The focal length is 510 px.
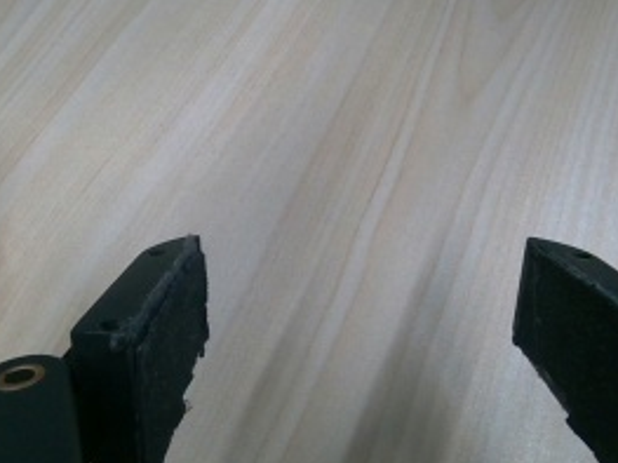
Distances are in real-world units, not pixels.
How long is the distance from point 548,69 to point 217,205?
4.76 inches

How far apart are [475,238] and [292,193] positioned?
0.06m

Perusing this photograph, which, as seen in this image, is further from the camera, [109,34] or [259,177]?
[109,34]

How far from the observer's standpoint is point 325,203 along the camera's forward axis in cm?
15.2

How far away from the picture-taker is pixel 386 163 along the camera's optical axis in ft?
0.52

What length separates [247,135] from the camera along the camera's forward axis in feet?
0.53

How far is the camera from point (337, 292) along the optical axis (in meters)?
0.14

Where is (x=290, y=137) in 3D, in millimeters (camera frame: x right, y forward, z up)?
(-6, 162, 30)

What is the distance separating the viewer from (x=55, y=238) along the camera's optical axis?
0.15 m

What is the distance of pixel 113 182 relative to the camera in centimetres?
15.6

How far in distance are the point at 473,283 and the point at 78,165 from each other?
0.12m

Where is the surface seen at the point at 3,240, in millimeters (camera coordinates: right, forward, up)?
(-89, 148, -3)

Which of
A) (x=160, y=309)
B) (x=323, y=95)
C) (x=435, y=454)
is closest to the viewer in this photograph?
(x=160, y=309)

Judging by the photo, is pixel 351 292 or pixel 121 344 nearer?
pixel 121 344

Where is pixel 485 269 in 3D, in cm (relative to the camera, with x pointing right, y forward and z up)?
(5.0, 14.3, -1.1)

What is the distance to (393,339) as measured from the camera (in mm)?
135

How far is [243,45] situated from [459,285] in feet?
0.36

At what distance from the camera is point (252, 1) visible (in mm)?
187

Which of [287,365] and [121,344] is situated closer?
[121,344]

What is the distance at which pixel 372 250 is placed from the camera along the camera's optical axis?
0.479 ft

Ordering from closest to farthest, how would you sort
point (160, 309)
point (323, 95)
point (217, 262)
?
point (160, 309)
point (217, 262)
point (323, 95)

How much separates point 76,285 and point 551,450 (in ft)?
0.43

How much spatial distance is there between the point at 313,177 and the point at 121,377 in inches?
3.96
